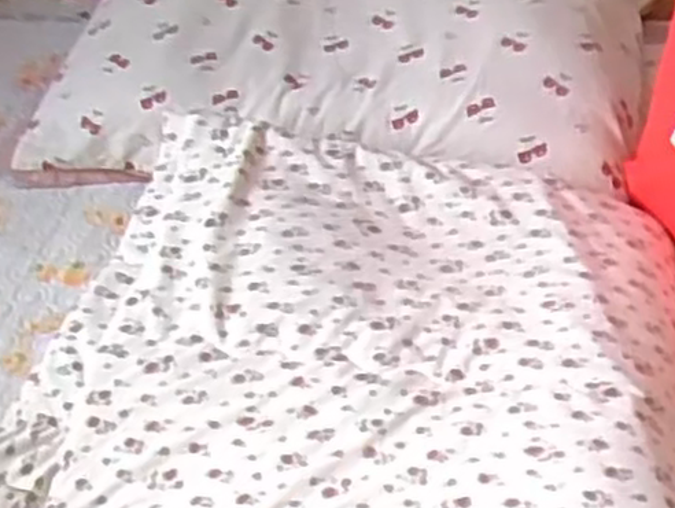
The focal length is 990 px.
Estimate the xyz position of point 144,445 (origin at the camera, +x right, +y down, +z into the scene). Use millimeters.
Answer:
(-143, 142, 734)

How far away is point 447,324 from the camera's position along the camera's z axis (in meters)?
0.804

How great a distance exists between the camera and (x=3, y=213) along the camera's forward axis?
1.107m

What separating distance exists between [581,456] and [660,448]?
67mm

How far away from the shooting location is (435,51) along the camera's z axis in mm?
1113

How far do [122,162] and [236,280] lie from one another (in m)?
0.381

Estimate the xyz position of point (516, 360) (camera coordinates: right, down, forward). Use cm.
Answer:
(14.0, 8.3, 76.8)

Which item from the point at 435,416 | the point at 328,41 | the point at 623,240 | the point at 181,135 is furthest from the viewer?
the point at 328,41

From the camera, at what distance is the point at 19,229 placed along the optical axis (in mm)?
1085

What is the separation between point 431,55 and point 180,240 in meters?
0.399

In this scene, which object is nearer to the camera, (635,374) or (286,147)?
(635,374)

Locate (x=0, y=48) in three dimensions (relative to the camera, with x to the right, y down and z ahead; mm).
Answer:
(-468, -285, 1372)

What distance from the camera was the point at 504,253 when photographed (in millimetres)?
866

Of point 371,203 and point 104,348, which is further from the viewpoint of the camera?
point 371,203

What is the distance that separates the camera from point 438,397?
2.443ft

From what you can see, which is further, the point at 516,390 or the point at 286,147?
the point at 286,147

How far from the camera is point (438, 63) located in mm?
1103

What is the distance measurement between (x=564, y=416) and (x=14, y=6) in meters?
1.069

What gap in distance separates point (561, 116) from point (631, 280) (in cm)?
24.4

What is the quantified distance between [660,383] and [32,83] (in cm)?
92.7

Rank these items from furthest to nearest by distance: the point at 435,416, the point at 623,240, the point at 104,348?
the point at 623,240
the point at 104,348
the point at 435,416

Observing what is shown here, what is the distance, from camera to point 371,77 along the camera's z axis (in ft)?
3.667

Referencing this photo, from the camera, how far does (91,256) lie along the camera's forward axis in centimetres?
106.6
